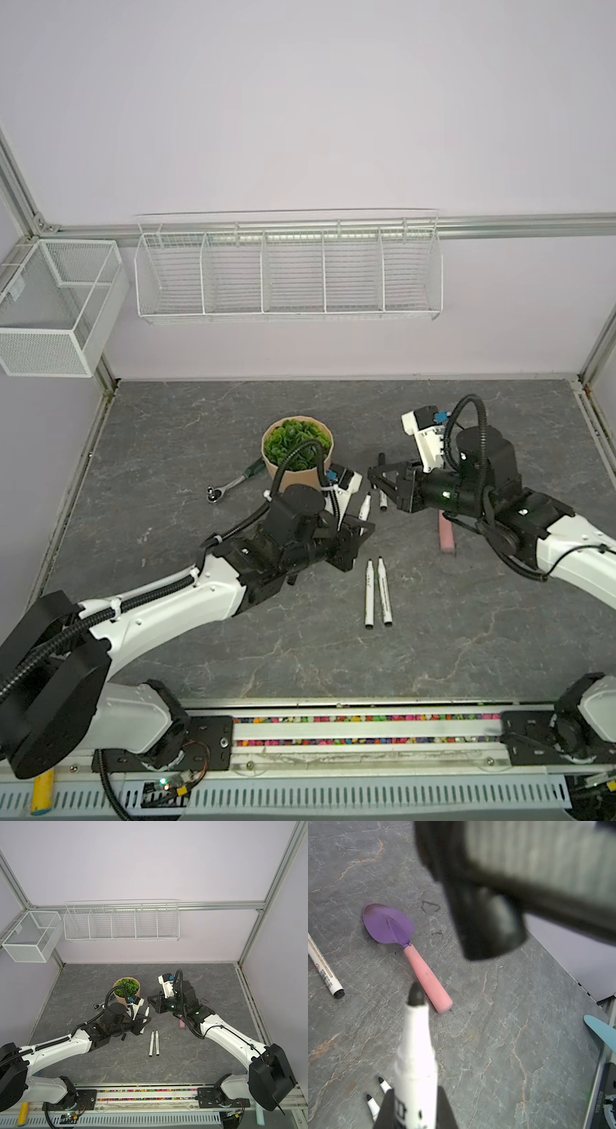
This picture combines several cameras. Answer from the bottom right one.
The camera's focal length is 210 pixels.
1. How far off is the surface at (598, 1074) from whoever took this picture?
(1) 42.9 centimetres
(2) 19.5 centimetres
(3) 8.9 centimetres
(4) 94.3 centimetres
1
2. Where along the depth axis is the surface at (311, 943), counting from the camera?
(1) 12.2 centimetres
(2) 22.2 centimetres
2
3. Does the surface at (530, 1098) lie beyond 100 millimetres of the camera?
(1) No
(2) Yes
2
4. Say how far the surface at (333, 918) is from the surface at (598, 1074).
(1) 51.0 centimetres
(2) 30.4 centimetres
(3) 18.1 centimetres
1
